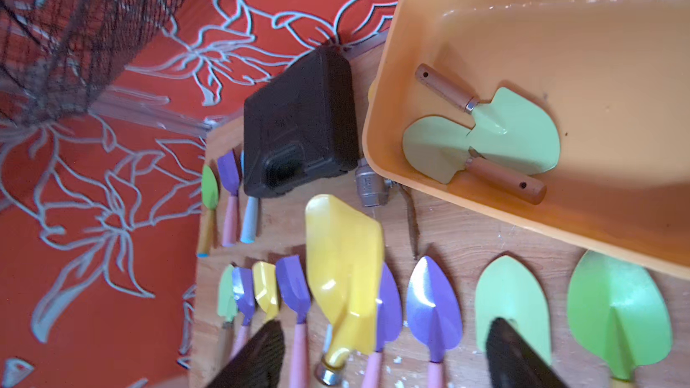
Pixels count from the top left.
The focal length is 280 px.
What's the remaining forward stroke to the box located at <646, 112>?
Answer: 19.6 cm
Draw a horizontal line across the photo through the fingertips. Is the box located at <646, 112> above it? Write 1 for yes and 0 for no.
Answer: 1
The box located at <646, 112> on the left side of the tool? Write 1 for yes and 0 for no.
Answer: 0
